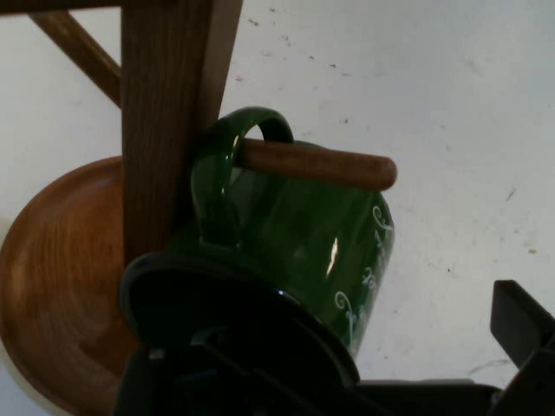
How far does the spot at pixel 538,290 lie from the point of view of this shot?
From the lens, the spot at pixel 538,290 is about 34.2cm away.
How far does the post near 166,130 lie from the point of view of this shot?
From the lens, the post near 166,130 is about 15.1cm away.
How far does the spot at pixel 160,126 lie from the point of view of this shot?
From the lens, the spot at pixel 160,126 is about 15.1cm away.
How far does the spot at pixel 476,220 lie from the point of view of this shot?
From the lens, the spot at pixel 476,220 is about 36.1cm away.
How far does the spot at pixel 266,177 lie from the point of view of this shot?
From the lens, the spot at pixel 266,177 is about 17.7cm away.
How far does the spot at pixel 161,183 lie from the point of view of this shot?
From the lens, the spot at pixel 161,183 is about 17.4cm away.
